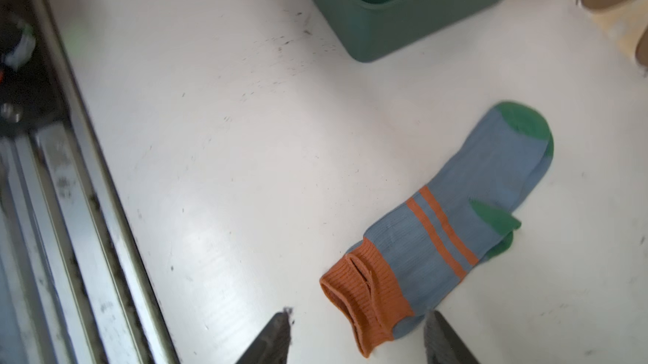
Operator: farther from the fingertips — the sock at (418, 251) or the green divided tray at (379, 21)?
Robot: green divided tray
Operator: From the green divided tray at (379, 21), which vertical direction in the image leads to the orange cuff at (359, 284)? Say up or down.
Robot: down
